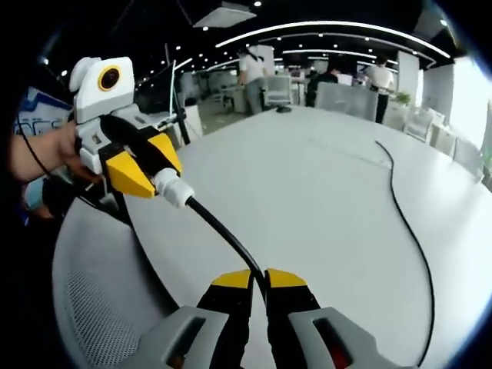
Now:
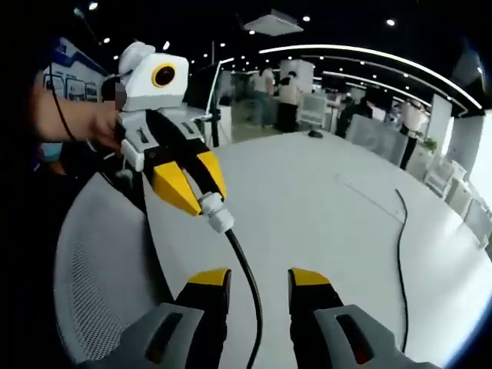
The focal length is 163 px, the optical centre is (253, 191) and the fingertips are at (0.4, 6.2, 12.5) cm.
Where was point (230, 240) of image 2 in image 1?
[197, 211]
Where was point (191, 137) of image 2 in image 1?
[142, 126]
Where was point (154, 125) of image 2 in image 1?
[107, 126]
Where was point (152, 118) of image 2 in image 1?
[105, 121]
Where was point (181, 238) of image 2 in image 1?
[168, 238]
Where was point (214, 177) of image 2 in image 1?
[166, 155]
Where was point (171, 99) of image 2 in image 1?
[121, 99]
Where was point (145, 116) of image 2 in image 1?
[99, 122]
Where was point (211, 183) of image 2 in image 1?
[163, 161]
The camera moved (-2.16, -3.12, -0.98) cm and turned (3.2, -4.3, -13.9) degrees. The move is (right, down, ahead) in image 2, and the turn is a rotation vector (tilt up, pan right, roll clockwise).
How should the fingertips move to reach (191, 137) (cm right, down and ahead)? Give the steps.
Match in image 1: (142, 126)
Lens distortion: too large to triangulate
Estimated depth ≈ 14.6 cm
Right of the camera ≈ -6.2 cm
Down from the camera ≈ -5.3 cm
From the fingertips = (right, down, depth) - fingertips = (-6.2, -5.3, 14.6) - (0.4, 6.2, 12.5) = (-6.6, -11.5, 2.1) cm
Between the fingers? no
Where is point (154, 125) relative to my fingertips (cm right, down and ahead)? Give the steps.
Match in image 1: (107, 126)
Lens distortion: too large to triangulate
Estimated depth ≈ 14.4 cm
Right of the camera ≈ -10.8 cm
Down from the camera ≈ -7.2 cm
From the fingertips = (right, down, depth) - fingertips = (-10.8, -7.2, 14.4) - (0.4, 6.2, 12.5) = (-11.2, -13.4, 1.9) cm
Between the fingers? no
